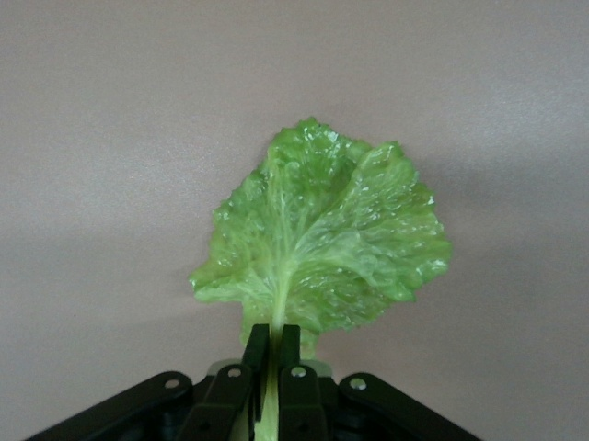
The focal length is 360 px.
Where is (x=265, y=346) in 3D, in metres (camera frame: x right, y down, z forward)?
(-0.013, 0.050, 0.145)

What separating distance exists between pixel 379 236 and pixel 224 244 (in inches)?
3.04

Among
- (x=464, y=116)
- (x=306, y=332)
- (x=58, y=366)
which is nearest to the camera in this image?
(x=306, y=332)

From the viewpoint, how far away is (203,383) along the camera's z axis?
0.393ft

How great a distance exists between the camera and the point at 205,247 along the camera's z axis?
0.208 m

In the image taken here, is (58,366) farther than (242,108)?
Yes

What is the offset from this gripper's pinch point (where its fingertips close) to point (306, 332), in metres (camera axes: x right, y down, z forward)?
(0.014, -0.010, 0.010)

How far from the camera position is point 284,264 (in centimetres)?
16.5

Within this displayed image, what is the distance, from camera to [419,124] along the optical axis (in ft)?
0.643

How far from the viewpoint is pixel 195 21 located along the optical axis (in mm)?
194

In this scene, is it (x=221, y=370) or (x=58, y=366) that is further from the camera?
(x=58, y=366)

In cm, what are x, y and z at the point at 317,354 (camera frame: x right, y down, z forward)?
(1.2, 7.7, 21.2)

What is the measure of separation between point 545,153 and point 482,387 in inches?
5.51

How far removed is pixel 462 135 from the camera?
19.6 centimetres

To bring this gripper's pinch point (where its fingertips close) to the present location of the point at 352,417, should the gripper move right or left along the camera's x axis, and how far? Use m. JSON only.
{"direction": "right", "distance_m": 0.027}

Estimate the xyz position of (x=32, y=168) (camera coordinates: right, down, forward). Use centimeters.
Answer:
(-15.5, -3.3, 20.7)

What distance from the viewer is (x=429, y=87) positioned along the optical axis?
0.635 feet

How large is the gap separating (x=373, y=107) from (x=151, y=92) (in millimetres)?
124

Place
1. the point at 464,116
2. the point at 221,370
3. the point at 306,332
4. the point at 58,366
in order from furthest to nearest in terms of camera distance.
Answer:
the point at 58,366 → the point at 464,116 → the point at 306,332 → the point at 221,370

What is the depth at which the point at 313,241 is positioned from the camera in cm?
16.5

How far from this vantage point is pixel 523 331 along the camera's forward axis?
0.207 meters

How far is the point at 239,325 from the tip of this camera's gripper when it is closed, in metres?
0.054

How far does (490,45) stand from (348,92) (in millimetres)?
79

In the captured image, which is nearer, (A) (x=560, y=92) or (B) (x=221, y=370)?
(B) (x=221, y=370)

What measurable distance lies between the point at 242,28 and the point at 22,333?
8.88 inches

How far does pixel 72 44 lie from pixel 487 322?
0.936 ft

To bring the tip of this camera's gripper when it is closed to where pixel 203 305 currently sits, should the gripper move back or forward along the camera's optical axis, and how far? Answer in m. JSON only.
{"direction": "forward", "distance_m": 0.048}
